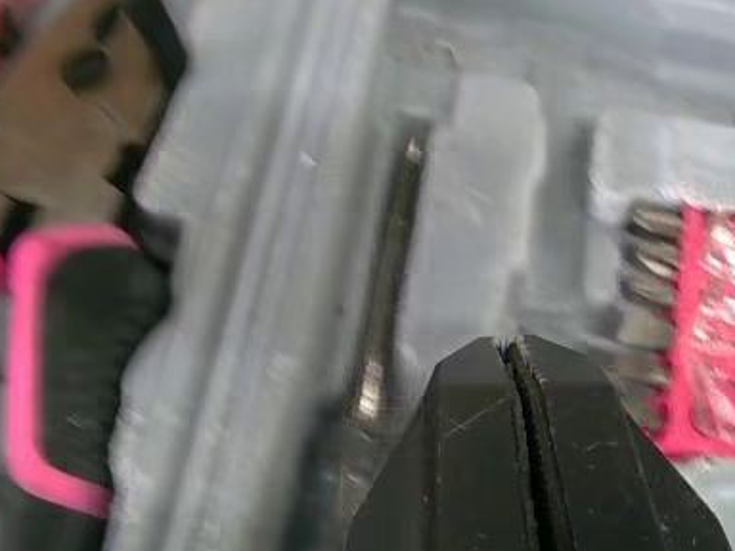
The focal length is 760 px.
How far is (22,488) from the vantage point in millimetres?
105

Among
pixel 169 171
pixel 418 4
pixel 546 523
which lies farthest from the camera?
pixel 418 4

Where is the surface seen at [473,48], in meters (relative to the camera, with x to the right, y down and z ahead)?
(0.023, -0.048, 0.158)

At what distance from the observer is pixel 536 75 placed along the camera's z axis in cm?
15.7

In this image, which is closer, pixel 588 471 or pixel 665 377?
pixel 588 471

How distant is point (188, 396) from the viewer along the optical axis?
0.364 feet

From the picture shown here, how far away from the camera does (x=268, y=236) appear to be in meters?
0.12

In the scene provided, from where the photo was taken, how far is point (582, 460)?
0.07 m

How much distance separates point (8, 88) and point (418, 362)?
0.280ft

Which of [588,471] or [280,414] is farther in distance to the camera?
[280,414]

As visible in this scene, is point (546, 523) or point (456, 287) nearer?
point (546, 523)

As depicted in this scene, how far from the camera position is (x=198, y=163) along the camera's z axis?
132mm

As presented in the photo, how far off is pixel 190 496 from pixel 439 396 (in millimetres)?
45

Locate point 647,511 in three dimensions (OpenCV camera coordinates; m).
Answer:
(0.024, 0.020, 0.060)

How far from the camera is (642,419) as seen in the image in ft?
0.39

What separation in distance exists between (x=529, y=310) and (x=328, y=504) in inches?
1.89

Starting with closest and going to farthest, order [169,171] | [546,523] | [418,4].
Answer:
1. [546,523]
2. [169,171]
3. [418,4]

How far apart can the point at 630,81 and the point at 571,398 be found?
0.11 meters

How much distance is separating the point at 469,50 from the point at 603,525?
120 millimetres

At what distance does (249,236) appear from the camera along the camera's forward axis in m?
0.12

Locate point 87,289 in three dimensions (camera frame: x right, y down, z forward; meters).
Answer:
(-0.042, 0.002, 0.118)

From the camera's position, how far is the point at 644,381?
0.399 ft

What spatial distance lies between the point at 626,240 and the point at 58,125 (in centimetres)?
10.2
